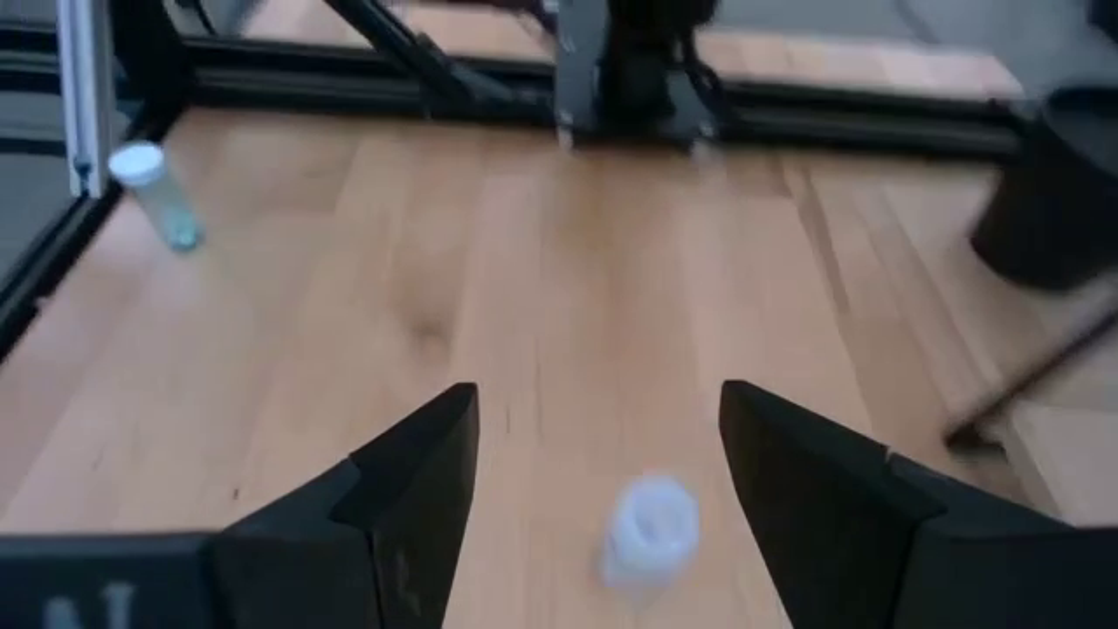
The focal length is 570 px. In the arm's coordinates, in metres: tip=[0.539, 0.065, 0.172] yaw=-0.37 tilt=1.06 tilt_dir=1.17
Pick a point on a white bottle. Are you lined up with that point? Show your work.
White bottle: pixel (654, 526)
Where the gripper would land if lowered straight down: (562, 616)
Error right in the image ≈ 0.031 m
Error up in the image ≈ 0.020 m
Image right, in the arm's axes = (cos(yaw), sin(yaw)) = (cos(-0.37), sin(-0.37)) = (0.932, -0.362)
Image up, in the arm's axes = (-sin(yaw), cos(yaw)) = (0.362, 0.932)
Move = error right × image right + error up × image up = 0.031 × (0.932, -0.362) + 0.020 × (0.362, 0.932) = (0.036, 0.007) m
Goal = tip + move = (0.539, 0.065) + (0.036, 0.007) = (0.575, 0.072) m
Distance to move = √(0.036² + 0.007²) = 0.037 m
Lined up (within 0.02 m)? 0.037 ≥ 0.02, so no
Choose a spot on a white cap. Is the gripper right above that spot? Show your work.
White cap: pixel (137, 165)
Where the gripper would land if lowered straight down: (562, 616)
Error right in the image ≈ -0.239 m
Error up in the image ≈ 0.205 m
Image right, in the arm's axes = (cos(yaw), sin(yaw)) = (cos(-0.37), sin(-0.37)) = (0.932, -0.362)
Image up, in the arm's axes = (-sin(yaw), cos(yaw)) = (0.362, 0.932)
Move = error right × image right + error up × image up = -0.239 × (0.932, -0.362) + 0.205 × (0.362, 0.932) = (-0.149, 0.278) m
Goal = tip + move = (0.539, 0.065) + (-0.149, 0.278) = (0.390, 0.343) m
Distance to move = √((-0.149)² + 0.278²) = 0.315 m
Lined up (within 0.02 m)? 0.315 ≥ 0.02, so no
